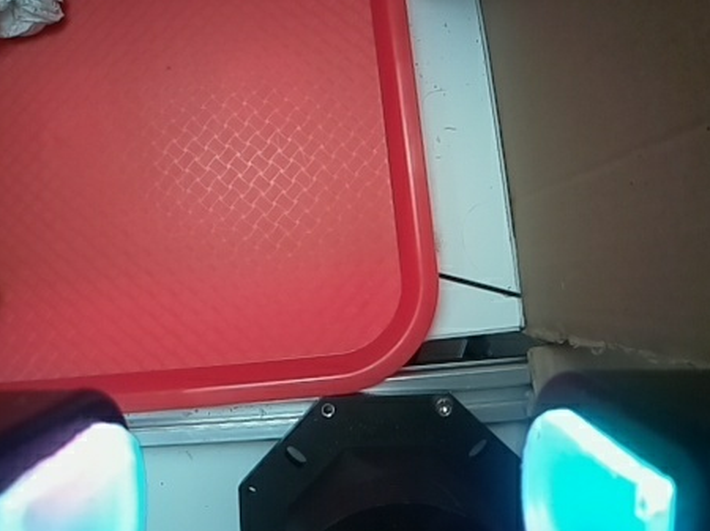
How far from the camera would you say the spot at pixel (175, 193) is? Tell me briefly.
About 0.306 meters from the camera.
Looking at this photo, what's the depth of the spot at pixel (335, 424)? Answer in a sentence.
The spot at pixel (335, 424) sits about 0.290 meters away.
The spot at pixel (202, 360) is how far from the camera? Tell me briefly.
Roughly 0.305 meters.
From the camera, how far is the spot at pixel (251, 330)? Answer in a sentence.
I'd estimate 0.307 meters.
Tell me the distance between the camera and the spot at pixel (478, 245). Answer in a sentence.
Its depth is about 0.314 meters.
